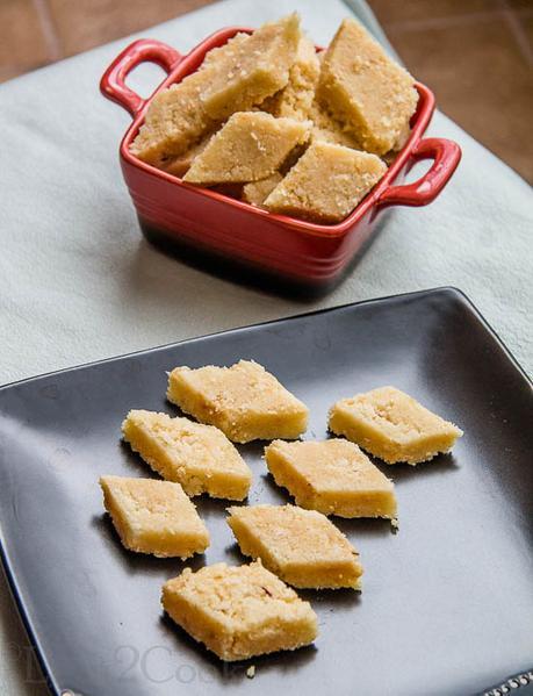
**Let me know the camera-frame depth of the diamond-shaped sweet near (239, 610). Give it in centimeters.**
52.1

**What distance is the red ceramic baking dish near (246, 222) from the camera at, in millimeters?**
629

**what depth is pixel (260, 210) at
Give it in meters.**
0.623

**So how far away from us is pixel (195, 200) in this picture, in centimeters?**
63.2

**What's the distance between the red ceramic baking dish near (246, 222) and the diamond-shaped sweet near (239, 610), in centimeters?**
16.8

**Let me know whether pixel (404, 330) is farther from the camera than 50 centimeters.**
Yes.

